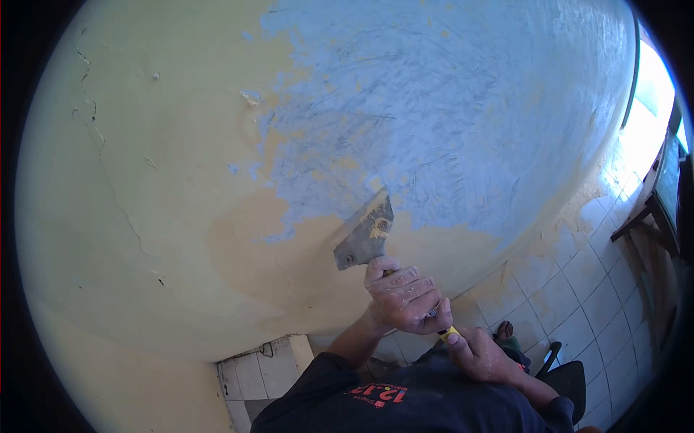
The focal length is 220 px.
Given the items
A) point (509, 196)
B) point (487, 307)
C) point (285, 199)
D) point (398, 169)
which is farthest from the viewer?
point (487, 307)

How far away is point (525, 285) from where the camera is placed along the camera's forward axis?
1071 mm

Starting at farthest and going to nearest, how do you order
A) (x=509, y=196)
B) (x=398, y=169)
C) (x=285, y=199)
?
(x=509, y=196) → (x=398, y=169) → (x=285, y=199)

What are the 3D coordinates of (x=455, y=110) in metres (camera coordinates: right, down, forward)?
(0.100, -0.101, 0.190)

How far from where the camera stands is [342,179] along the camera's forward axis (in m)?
0.210

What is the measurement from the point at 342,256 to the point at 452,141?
185 mm

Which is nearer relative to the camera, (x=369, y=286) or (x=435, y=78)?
(x=435, y=78)

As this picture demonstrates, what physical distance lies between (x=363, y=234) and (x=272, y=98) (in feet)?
0.560

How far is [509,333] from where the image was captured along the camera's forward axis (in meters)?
0.961

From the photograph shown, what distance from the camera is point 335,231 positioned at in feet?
0.858

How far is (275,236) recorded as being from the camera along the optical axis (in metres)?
0.235

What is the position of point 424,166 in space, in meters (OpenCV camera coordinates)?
(0.077, -0.050, 0.236)

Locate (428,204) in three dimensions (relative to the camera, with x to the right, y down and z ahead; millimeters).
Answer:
(102, -9, 299)

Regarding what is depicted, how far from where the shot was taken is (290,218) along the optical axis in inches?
8.81

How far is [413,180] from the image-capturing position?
247 mm

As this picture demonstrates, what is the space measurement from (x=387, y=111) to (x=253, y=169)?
120 millimetres

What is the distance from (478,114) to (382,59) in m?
0.136

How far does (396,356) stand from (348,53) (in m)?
1.753

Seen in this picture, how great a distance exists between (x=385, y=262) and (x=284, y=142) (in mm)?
157

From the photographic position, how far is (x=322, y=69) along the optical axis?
129 millimetres

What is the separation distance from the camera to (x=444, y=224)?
0.363 m

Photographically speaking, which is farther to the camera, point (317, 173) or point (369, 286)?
point (369, 286)

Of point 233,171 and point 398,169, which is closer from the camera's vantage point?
point 233,171
